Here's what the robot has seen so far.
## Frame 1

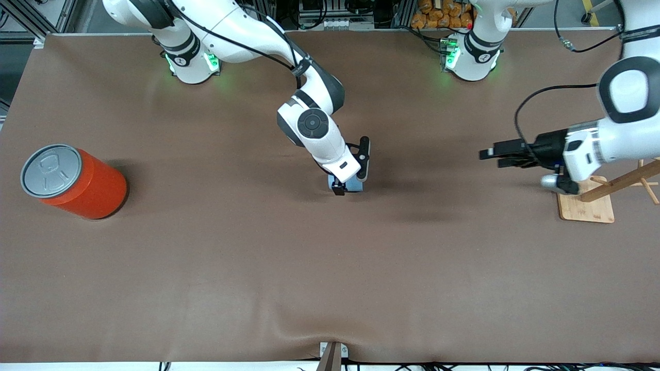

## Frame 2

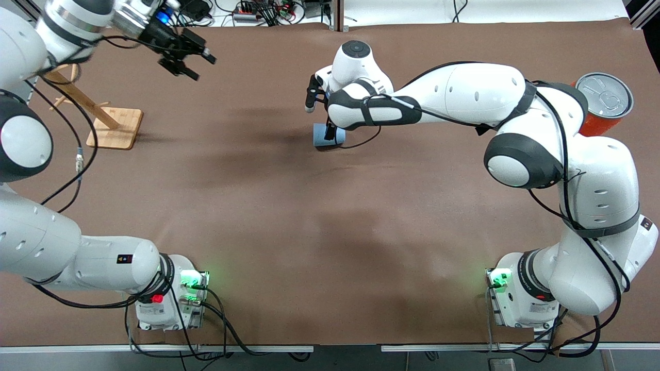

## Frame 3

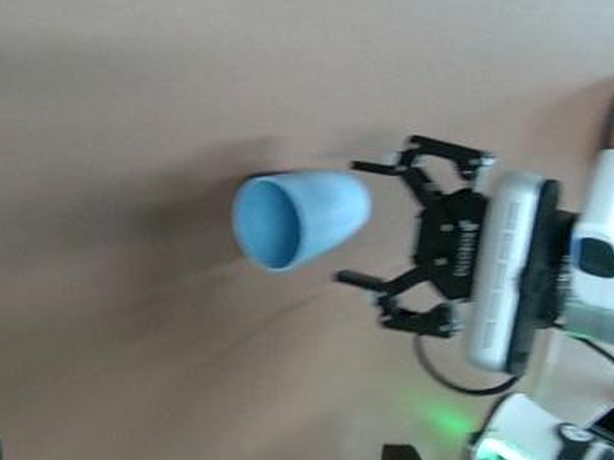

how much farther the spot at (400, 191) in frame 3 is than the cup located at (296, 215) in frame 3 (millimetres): 186
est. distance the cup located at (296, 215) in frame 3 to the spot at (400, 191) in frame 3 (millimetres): 218
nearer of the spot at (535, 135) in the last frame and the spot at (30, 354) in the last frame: spot at (30, 354) in the last frame
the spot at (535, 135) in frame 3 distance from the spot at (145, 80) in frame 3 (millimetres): 637
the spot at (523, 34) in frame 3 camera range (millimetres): 823
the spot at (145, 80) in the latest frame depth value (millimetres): 448
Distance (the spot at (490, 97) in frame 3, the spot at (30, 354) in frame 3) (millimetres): 609
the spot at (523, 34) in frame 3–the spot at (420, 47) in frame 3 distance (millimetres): 216
